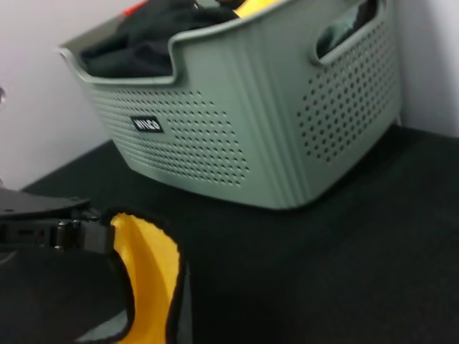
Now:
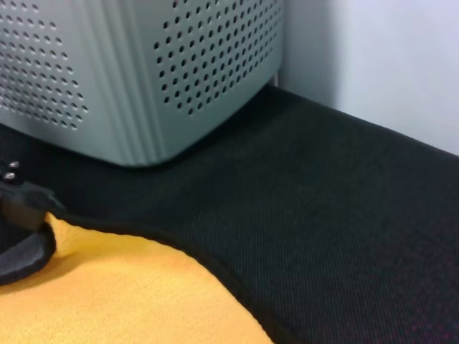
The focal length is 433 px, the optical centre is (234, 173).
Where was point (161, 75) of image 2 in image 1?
[303, 135]
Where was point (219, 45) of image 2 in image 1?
[346, 103]
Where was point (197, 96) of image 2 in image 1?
[332, 146]
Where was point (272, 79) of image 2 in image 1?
[395, 119]
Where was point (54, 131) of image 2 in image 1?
[222, 189]
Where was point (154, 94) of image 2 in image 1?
[299, 150]
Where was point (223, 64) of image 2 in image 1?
[351, 117]
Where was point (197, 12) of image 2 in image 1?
[327, 83]
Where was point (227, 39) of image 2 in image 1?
[353, 97]
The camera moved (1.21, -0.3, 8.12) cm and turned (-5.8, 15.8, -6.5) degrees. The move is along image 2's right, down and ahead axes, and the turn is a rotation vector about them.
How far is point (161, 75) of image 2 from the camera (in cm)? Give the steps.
Same point in image 1: (303, 135)
Lens distortion: small
With the camera's turn undone = (303, 135) rotated by (5.8, -15.8, 6.5) degrees = (189, 92)
Shift in x = 189 - 161 = 28 px
Pixels from centre = 189 - 234 = -45 px
Depth = (focal length * move right - pixels from centre * move ahead) / shift = (433 * 1.21 - (-45) * 8.12) / 28 = (523.93 - (-365.4)) / 28 = 889.33 / 28 = 31.8 cm
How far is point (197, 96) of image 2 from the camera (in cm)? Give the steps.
Same point in image 1: (332, 146)
Lens distortion: small
With the camera's turn undone = (332, 146) rotated by (5.8, -15.8, 6.5) degrees = (216, 107)
Shift in x = 216 - 197 = 19 px
Pixels from centre = 216 - 234 = -18 px
Depth = (focal length * move right - pixels from centre * move ahead) / shift = (433 * 1.21 - (-18) * 8.12) / 19 = (523.93 - (-146.16)) / 19 = 670.09 / 19 = 35.3 cm
